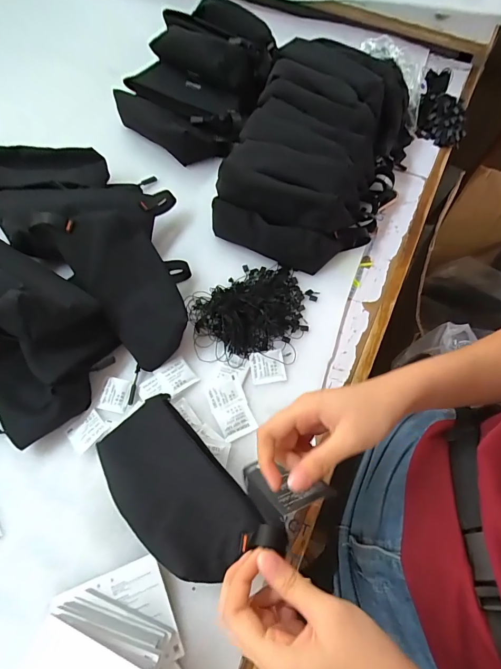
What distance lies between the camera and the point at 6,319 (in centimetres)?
37.5

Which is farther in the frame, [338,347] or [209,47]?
[209,47]

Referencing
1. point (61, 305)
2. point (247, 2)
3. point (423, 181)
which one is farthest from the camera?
point (247, 2)

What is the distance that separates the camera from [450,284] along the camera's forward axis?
1.012 meters

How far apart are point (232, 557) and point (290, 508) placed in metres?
0.060

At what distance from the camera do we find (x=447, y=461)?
304 millimetres

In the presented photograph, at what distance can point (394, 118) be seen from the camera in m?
0.562

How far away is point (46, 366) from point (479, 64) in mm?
919

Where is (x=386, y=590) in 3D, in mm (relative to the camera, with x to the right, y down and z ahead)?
(127, 240, 307)

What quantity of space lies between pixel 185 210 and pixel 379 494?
1.480 feet

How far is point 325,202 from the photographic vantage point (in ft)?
1.474

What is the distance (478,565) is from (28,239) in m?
0.570

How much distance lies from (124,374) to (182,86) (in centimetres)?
47.6

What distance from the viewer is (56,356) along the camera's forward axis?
0.390 m

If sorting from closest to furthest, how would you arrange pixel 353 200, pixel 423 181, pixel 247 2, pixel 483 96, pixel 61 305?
pixel 61 305 < pixel 353 200 < pixel 423 181 < pixel 247 2 < pixel 483 96

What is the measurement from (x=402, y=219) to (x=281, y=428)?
16.54 inches

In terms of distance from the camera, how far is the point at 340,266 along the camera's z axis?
50.3 centimetres

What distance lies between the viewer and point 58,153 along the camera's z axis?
53.3cm

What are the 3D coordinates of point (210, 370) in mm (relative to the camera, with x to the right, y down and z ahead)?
(-48, 45, 430)

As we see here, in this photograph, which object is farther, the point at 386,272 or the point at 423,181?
the point at 423,181

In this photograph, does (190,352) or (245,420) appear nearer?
(245,420)

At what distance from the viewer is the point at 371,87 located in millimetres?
520

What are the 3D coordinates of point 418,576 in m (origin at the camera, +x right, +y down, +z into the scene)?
(0.137, 0.197, 0.267)
